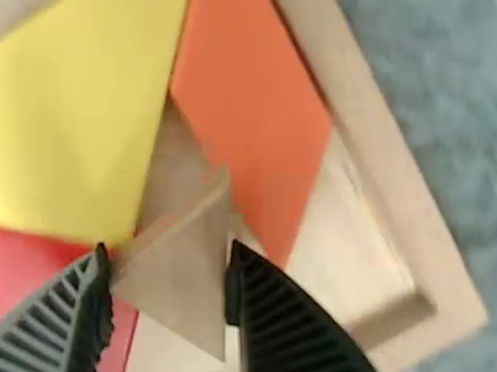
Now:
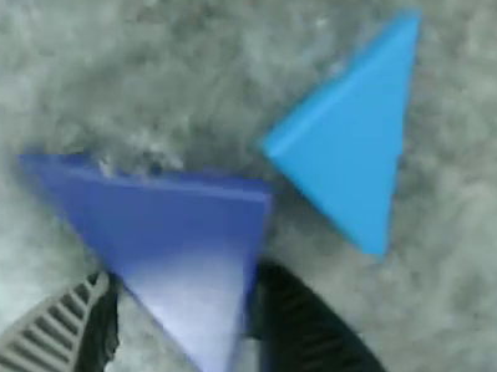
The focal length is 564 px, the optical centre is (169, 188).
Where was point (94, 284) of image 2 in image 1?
on the gripper
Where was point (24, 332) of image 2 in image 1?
on the gripper
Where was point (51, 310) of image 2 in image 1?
on the gripper
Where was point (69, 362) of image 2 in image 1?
on the gripper
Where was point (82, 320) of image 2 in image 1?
on the gripper
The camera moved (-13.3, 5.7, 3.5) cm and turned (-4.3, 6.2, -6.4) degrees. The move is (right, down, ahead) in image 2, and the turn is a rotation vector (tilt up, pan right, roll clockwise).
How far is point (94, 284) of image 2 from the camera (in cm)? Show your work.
In image 1: it moves with the camera, so can't triangulate
Depth by eye ≈ 11.3 cm
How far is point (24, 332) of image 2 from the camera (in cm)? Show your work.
In image 1: it moves with the camera, so can't triangulate
Depth by eye ≈ 9.7 cm
